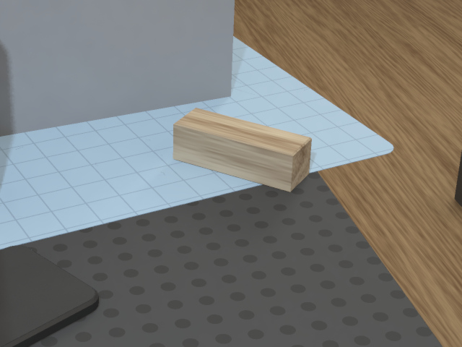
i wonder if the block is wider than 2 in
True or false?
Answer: False.
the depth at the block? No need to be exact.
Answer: 28 in.
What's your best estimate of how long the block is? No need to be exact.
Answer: 4 in.
